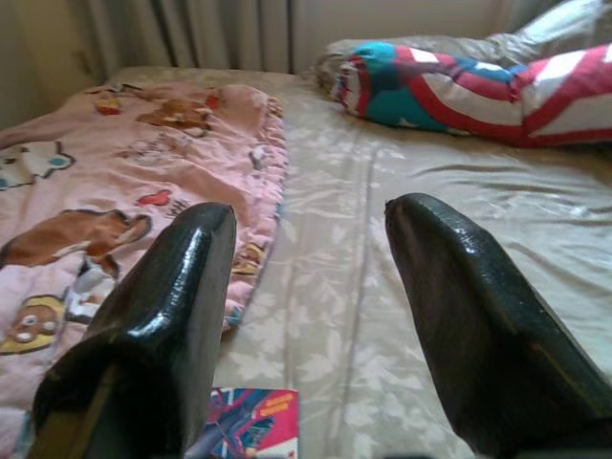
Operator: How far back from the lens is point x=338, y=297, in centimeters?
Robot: Depth: 55 centimeters.
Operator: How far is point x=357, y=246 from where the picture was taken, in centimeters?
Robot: Point x=357, y=246 sits about 64 centimeters away.
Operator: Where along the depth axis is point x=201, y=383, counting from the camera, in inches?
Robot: Maybe 3 inches.
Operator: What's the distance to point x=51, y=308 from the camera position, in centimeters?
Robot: I'd say 43 centimeters.
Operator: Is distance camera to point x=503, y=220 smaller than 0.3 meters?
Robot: No.
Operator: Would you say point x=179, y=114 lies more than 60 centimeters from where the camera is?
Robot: Yes.
